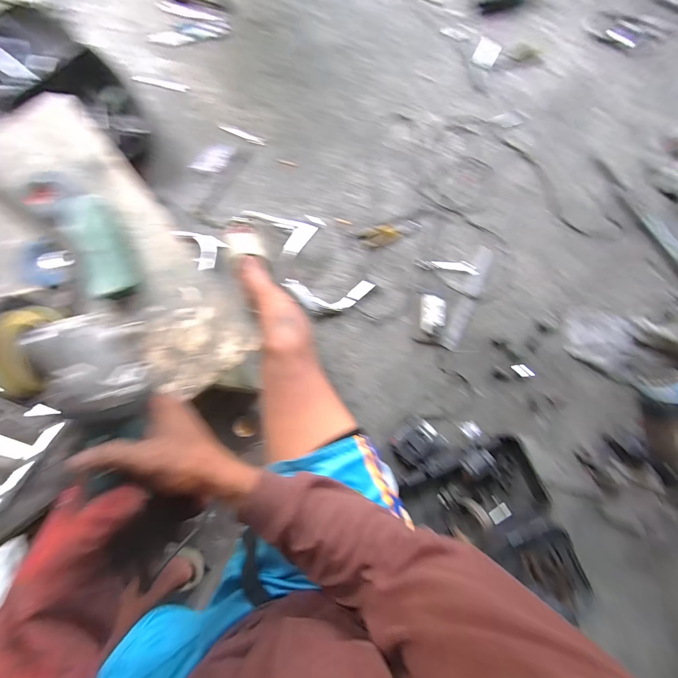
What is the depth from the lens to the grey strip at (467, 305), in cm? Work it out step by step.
Edge pixels: (488, 248), (446, 348)
Actual size across the view ≈ 32.1 cm
Apparent size = √((488 − 446)² + (348 − 248)²) = 108 px
Focal length ≈ 320 px
Depth = focal length × actual size ÷ apparent size = 320 × 32.1 ÷ 108 = 95.1 cm
